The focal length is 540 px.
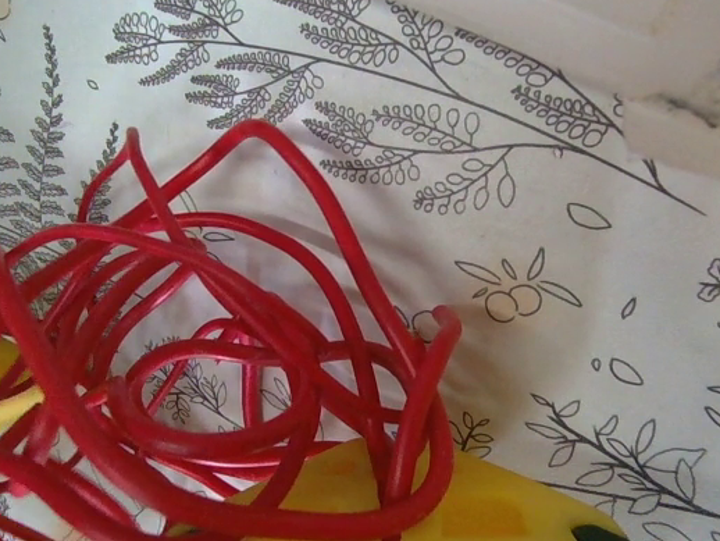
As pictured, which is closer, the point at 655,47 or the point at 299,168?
the point at 655,47

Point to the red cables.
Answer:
[143,260]

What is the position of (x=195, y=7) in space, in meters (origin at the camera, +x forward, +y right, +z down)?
(0.101, -0.031, -0.049)

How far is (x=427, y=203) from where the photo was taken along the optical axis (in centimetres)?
8.8

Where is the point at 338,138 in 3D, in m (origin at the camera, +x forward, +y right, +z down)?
(0.093, -0.004, -0.023)

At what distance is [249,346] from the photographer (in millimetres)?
99

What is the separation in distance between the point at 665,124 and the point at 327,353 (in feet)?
0.203

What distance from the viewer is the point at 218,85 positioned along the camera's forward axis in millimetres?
101

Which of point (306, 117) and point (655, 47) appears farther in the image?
point (306, 117)

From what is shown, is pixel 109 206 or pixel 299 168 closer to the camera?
pixel 299 168

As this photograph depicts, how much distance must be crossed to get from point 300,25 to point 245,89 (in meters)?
0.016

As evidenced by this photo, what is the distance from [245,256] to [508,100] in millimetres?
55

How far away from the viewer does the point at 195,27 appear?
102mm

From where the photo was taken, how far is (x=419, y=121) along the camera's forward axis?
8.6 centimetres

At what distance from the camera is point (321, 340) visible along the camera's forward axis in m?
0.094

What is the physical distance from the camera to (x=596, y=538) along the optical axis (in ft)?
0.197

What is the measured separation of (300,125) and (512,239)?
4.2cm

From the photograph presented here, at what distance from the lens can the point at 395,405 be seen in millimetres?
94
